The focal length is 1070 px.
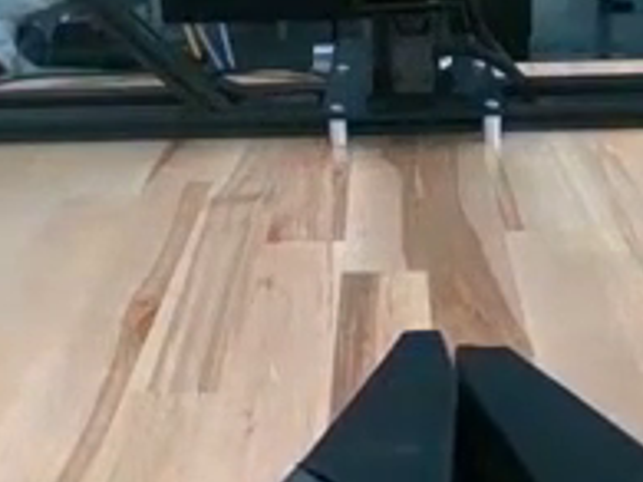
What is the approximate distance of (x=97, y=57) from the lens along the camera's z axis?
864 millimetres

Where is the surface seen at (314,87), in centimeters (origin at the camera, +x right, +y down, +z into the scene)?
(-0.4, -11.4, 79.9)

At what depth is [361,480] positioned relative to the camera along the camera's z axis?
7.3 centimetres

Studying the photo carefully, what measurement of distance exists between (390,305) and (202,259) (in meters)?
0.12

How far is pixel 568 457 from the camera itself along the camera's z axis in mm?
77

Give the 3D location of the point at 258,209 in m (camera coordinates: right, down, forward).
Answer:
(-0.036, -0.019, 0.639)

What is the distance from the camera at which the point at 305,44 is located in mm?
1036

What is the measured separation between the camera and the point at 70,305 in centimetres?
53.6

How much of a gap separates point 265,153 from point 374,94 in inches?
3.66

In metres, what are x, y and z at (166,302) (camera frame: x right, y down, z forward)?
(-0.076, 0.030, 0.535)

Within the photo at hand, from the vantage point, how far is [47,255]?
1.942 feet

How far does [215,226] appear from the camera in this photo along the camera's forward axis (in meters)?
0.62

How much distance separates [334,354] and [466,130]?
0.32 m

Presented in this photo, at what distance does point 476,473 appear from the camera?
0.288 ft

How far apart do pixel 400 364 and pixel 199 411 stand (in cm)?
35.6

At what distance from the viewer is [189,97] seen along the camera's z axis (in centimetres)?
76.4

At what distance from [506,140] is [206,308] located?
0.30 meters
